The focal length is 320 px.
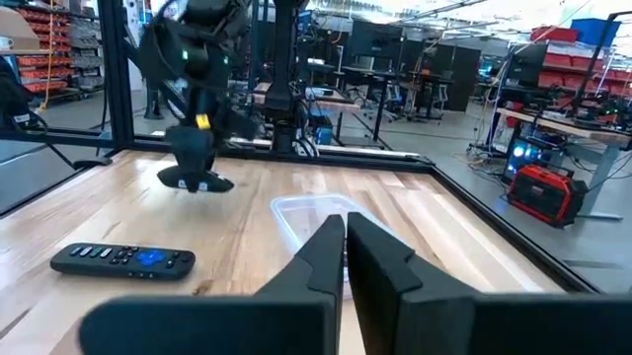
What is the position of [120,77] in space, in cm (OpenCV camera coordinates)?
(-38.7, -20.1, 63.3)

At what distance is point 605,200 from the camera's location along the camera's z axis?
3127mm

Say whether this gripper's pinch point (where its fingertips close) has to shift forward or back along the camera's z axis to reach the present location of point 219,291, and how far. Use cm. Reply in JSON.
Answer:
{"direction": "forward", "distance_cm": 22.2}

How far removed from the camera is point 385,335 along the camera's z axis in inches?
2.63

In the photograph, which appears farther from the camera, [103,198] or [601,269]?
[601,269]

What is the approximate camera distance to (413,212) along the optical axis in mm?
566

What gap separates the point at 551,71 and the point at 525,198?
3.557 feet

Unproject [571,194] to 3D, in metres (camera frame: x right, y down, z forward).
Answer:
(2.016, 0.136, 2.471)

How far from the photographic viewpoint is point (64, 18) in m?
3.092

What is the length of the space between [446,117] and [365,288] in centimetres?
512.7

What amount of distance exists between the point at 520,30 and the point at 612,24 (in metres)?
1.568

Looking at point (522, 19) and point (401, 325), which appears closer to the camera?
point (401, 325)

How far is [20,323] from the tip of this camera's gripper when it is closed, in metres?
0.320

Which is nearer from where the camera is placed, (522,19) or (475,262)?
(475,262)

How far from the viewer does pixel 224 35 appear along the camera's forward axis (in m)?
0.428

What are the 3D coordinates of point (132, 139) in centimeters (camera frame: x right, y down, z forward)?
(-39.9, -8.4, 69.8)

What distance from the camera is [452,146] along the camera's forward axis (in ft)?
12.564

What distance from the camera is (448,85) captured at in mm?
4324

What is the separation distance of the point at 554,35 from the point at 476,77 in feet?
5.141

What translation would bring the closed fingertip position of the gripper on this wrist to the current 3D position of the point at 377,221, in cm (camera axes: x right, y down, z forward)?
(9.3, 5.3, 40.8)

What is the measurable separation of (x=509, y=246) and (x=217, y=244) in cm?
43.2

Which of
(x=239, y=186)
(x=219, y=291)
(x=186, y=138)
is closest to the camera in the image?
(x=219, y=291)

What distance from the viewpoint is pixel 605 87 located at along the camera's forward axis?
8.337 feet

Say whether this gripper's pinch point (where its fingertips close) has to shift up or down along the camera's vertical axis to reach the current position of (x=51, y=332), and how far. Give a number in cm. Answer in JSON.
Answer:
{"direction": "down", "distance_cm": 11.1}

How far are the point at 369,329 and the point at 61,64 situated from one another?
162.16 inches

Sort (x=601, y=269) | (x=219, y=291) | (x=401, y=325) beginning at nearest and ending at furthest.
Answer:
(x=401, y=325), (x=219, y=291), (x=601, y=269)

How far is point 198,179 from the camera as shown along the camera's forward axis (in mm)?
467
